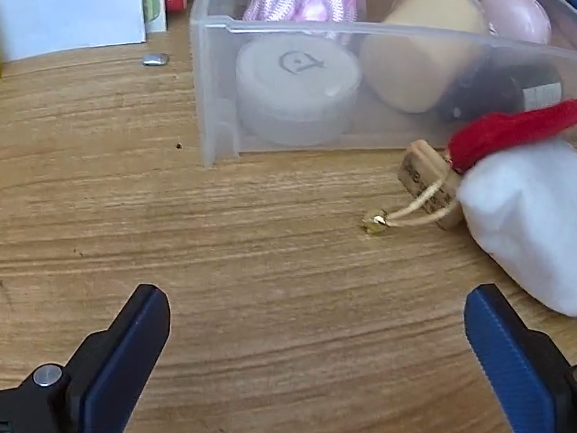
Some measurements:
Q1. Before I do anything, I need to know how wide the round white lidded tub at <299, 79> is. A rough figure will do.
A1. 54mm

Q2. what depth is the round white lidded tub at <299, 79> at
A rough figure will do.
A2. 172mm

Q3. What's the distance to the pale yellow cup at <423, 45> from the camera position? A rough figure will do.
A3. 168mm

